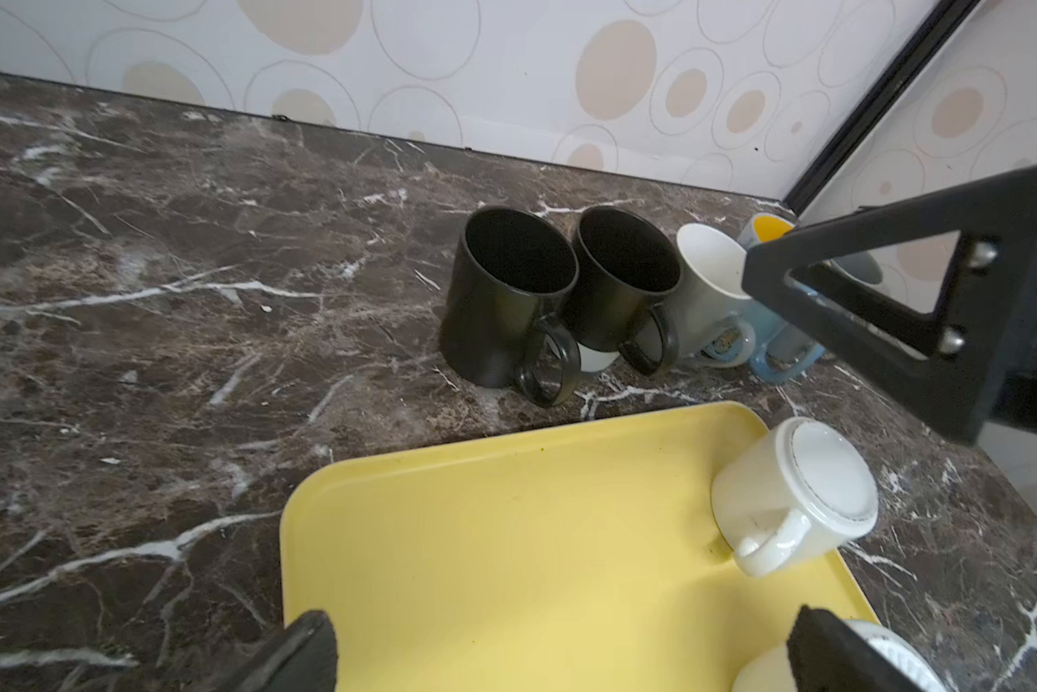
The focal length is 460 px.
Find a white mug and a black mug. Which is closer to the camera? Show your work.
White mug: at (796, 490), depth ≈ 29.6 cm
Black mug: at (513, 267), depth ≈ 35.6 cm
Compare the depths: 29.6 < 35.6
Closer to the camera: white mug
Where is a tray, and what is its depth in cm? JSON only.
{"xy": [550, 615], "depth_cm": 27.5}
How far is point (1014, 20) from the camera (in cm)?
57.1
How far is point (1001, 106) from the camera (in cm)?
58.9
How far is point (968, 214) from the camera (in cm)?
11.6
